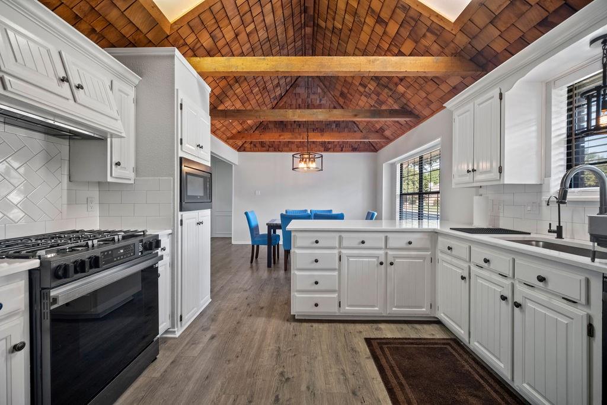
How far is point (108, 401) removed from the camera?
148 cm

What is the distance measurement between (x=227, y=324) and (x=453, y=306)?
1.95 m

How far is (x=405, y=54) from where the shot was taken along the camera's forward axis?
3188 mm

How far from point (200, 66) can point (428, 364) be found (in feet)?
10.6

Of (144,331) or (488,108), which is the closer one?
(144,331)

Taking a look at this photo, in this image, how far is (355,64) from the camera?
9.04ft

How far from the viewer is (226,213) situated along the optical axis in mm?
8336

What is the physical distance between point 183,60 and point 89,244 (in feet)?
5.83

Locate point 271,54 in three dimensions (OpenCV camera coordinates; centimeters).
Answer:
(-49, -223, 420)

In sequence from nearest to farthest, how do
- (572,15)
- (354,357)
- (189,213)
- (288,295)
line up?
(572,15) → (354,357) → (189,213) → (288,295)

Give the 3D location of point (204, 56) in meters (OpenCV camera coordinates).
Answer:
(-1.08, -1.60, 3.05)

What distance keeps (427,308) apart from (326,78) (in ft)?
15.2

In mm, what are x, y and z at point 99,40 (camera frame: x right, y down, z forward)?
(-1624, -1295, 2225)

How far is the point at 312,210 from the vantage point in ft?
20.5

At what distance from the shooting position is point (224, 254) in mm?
5859

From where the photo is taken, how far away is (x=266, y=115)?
480 centimetres

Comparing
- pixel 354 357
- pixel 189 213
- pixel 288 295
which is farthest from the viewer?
pixel 288 295

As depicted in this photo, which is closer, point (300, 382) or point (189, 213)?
point (300, 382)

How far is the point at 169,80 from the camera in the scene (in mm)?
2316

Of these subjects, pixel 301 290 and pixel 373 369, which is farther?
pixel 301 290

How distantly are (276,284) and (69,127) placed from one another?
2.76m

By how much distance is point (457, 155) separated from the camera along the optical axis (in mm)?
2768

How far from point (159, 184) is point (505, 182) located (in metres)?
2.74
